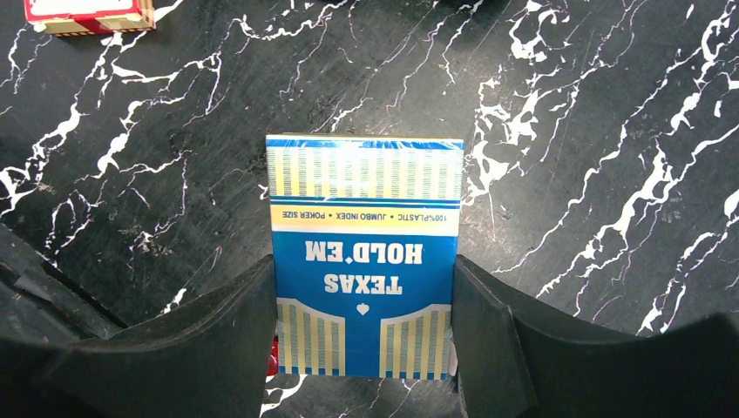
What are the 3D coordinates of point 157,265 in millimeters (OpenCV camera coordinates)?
(-142, 35, 251)

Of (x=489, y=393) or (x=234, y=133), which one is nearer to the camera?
(x=489, y=393)

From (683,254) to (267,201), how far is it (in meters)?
0.291

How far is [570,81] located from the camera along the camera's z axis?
0.836 ft

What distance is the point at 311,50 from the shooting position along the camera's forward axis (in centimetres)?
24.8

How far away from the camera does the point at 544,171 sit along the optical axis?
256 millimetres

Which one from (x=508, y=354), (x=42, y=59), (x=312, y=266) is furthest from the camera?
(x=42, y=59)

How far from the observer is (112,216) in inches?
9.78

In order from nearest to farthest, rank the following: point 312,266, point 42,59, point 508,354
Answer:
point 508,354 → point 312,266 → point 42,59

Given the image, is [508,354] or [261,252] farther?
[261,252]

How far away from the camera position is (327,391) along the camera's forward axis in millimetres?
258

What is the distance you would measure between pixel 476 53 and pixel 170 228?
235mm

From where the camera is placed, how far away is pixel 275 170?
0.414 feet

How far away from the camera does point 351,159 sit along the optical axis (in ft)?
0.406

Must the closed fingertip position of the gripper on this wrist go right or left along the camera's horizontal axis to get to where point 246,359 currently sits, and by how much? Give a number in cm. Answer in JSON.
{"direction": "left", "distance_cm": 3.1}

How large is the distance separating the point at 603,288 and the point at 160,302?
0.303 m

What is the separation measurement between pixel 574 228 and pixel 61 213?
0.346 meters

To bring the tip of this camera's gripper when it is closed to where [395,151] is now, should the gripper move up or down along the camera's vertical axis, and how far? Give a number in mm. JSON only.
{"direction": "up", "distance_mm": 39}

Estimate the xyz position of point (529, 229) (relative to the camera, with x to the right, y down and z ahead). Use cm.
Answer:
(10.9, 1.1, 25.8)

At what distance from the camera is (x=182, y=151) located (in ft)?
0.815

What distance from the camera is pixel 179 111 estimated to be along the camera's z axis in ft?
0.811

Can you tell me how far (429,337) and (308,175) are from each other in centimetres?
7.2

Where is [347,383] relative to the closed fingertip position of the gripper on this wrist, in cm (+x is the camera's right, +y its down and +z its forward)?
(-1.4, 9.8, 10.9)

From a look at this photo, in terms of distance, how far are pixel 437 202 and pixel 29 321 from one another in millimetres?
292

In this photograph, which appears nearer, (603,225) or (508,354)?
(508,354)

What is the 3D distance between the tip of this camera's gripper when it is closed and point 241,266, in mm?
134

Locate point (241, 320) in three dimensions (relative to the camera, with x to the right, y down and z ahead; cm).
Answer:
(-3.3, 2.8, 9.7)
